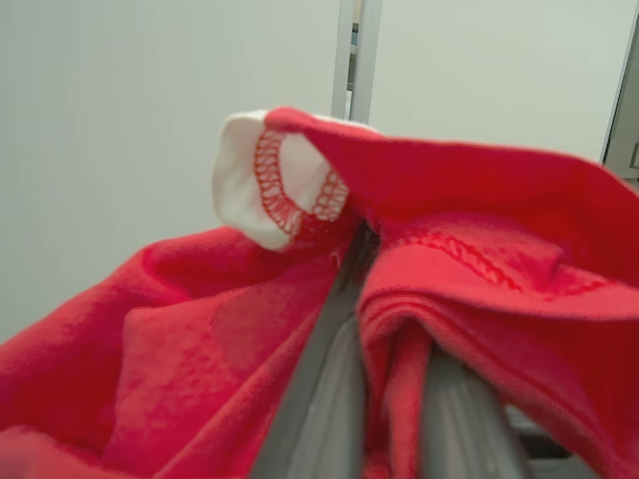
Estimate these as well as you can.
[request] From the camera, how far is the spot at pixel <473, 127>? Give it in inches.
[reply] 38.8 inches.
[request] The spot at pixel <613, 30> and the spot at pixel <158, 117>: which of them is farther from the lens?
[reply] The spot at pixel <613, 30>.
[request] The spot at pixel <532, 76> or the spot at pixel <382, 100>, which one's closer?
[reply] The spot at pixel <382, 100>.
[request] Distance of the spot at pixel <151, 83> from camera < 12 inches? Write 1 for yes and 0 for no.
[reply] 0
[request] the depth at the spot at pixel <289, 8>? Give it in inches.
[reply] 26.7 inches.
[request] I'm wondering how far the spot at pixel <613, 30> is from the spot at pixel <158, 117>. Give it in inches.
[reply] 54.9 inches.
